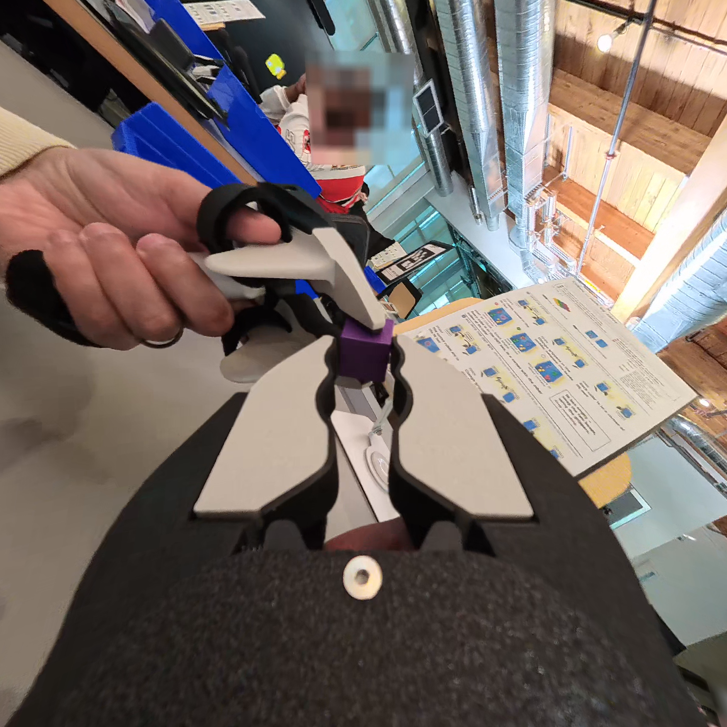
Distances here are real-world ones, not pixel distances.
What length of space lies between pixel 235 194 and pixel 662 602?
738.4cm

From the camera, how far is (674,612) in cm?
455.7

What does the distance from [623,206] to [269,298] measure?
487.3 cm

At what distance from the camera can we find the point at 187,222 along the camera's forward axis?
0.526 ft

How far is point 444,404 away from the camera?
9.0 centimetres

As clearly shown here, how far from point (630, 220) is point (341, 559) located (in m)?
4.990

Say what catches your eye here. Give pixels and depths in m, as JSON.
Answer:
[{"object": "printed instruction sheet", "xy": [557, 373], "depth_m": 0.457}]

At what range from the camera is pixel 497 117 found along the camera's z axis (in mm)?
3975

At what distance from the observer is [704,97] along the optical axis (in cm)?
222.8

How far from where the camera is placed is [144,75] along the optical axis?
0.501 m

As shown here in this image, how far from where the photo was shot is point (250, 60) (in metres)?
3.032

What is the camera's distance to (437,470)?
0.233ft

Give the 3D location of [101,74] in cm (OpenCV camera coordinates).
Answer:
(-44.5, -49.2, 53.3)

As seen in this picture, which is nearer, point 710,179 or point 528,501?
point 528,501

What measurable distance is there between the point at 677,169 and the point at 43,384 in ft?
12.514

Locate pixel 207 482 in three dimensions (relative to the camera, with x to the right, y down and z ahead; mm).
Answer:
(-34, 26, 68)

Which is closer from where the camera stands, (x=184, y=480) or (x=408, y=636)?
(x=408, y=636)

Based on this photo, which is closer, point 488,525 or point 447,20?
point 488,525
